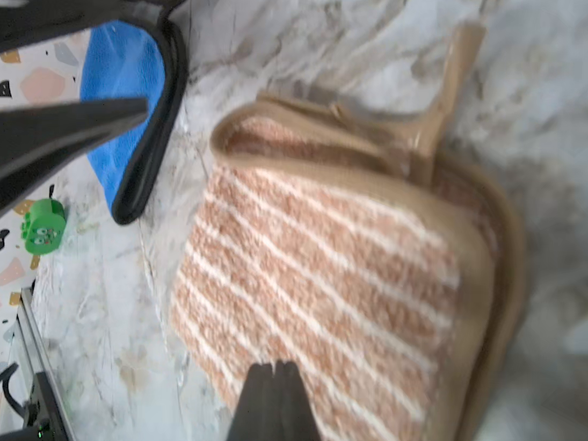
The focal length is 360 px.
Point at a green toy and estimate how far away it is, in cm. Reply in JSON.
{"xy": [44, 223], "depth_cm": 44.8}
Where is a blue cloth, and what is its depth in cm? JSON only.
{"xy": [123, 71], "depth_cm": 32.1}
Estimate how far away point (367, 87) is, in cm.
15.2
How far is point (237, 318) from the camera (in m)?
0.19
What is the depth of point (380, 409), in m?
0.13
